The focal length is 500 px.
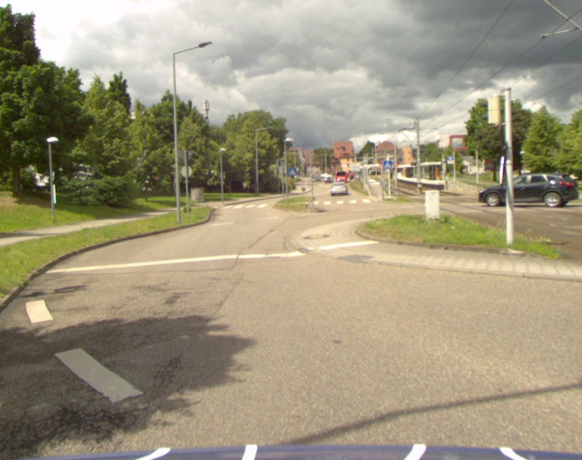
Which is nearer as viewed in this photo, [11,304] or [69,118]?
[11,304]

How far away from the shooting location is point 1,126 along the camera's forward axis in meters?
24.2

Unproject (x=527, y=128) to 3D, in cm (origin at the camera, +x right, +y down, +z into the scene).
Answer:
(2800, -1233, 6175)

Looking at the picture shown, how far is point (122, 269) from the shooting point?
11364 millimetres

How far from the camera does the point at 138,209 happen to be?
111ft

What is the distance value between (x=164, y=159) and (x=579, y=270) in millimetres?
35062

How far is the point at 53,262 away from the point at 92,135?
22044mm

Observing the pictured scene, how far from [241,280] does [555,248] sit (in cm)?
628

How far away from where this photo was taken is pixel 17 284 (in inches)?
348

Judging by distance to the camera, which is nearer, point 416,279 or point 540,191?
point 416,279

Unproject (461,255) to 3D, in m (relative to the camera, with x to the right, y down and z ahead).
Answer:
(3.36, 0.48, 10.36)

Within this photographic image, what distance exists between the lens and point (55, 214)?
22.0 m

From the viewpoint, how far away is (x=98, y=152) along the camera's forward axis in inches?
1277

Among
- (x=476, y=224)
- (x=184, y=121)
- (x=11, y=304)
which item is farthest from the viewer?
(x=184, y=121)

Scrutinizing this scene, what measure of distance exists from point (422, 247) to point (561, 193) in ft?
54.2

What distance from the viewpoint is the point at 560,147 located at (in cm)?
5581

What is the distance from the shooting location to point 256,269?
33.3 ft

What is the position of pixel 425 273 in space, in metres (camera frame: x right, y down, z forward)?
(2.23, 0.72, 8.79)

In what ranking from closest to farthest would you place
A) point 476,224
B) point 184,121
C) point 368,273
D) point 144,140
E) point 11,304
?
point 11,304
point 368,273
point 476,224
point 144,140
point 184,121

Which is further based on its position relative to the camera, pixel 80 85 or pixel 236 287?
pixel 80 85

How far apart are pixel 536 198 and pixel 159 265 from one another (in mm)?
20197

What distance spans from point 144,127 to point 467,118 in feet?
188

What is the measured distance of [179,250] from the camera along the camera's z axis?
1422 cm
